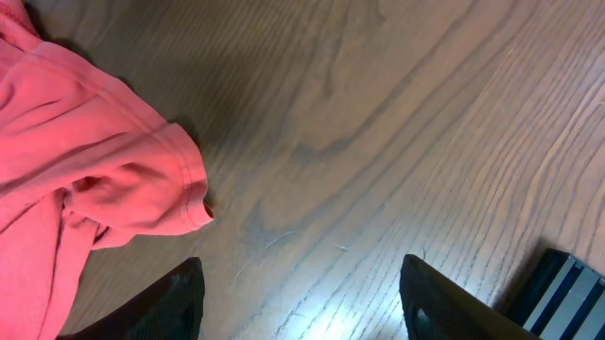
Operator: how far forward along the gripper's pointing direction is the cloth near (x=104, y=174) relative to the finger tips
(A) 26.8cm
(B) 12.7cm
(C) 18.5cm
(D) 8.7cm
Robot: (B) 12.7cm
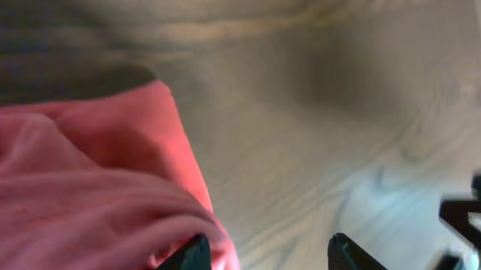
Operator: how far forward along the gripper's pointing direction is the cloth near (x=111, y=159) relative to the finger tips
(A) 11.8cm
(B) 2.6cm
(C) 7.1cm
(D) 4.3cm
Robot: (C) 7.1cm
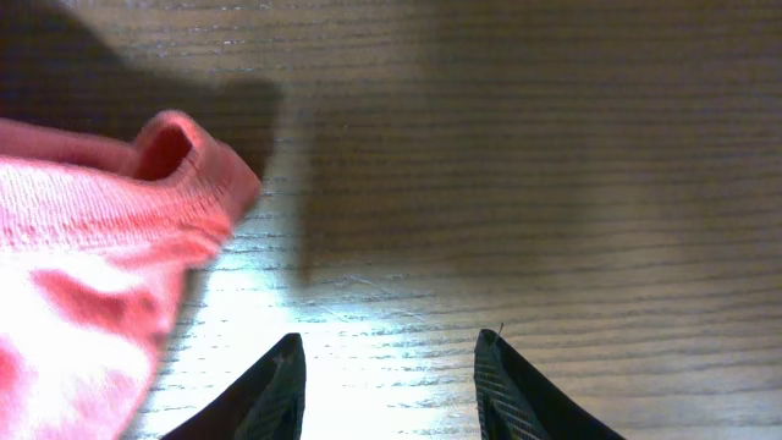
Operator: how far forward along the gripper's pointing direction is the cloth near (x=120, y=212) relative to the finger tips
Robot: 1.3cm
